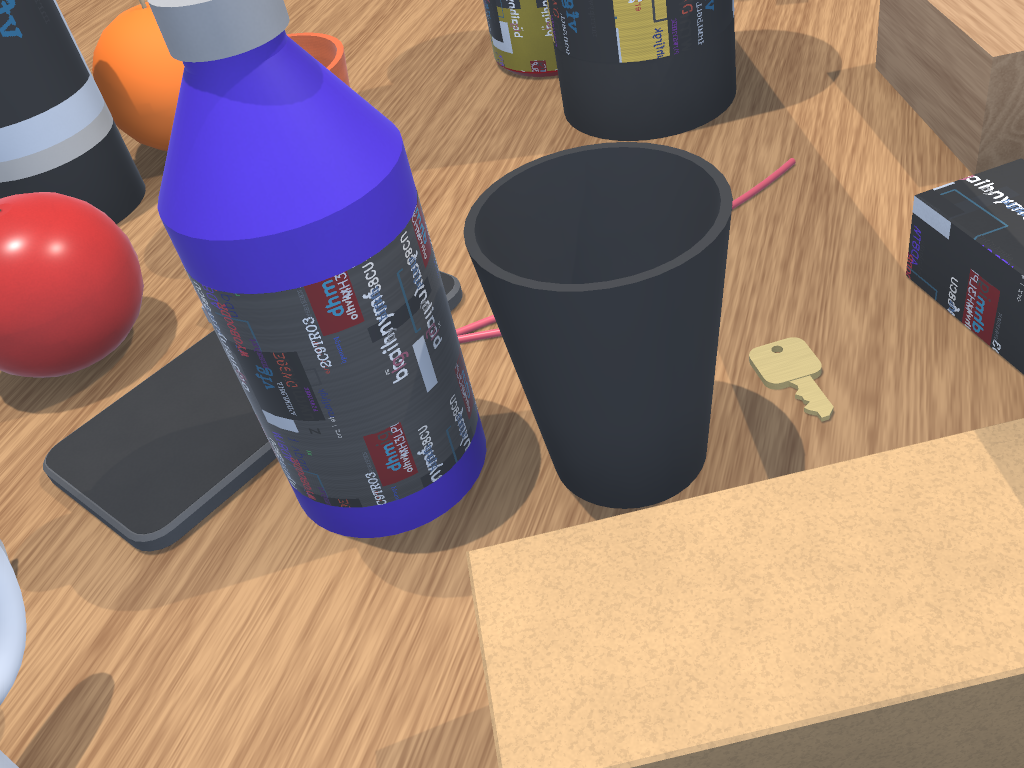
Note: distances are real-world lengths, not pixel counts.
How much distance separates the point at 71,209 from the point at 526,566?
0.873 feet

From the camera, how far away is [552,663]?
0.195m

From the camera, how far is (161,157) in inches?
21.82

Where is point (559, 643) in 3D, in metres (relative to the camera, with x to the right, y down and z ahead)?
(0.010, 0.053, 0.198)

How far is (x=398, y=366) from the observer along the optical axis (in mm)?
273

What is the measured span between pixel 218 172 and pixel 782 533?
0.155 metres

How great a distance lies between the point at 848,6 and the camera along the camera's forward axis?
540 mm

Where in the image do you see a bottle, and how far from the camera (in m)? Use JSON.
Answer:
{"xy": [316, 271], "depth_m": 0.245}

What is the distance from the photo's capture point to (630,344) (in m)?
0.248

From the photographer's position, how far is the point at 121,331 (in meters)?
0.396

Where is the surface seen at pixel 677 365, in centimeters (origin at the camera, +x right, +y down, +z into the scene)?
(4.4, -0.5, 26.0)

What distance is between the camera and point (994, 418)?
302 mm

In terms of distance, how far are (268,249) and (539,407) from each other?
0.090 meters

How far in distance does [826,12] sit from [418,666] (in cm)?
43.9

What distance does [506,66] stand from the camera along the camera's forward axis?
54.8 centimetres

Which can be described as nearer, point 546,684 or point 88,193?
point 546,684

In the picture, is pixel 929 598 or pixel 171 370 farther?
pixel 171 370

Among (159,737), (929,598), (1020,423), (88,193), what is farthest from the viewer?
(88,193)

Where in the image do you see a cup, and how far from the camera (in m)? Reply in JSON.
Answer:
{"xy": [616, 338], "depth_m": 0.245}
